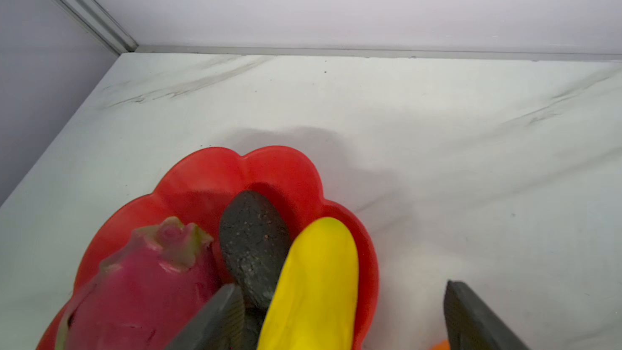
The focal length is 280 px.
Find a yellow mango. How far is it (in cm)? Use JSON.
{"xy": [307, 332], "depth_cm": 15.0}
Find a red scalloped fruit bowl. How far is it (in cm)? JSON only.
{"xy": [197, 188], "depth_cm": 26.5}
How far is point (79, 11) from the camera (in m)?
0.455
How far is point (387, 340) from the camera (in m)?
0.200
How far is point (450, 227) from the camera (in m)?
0.227
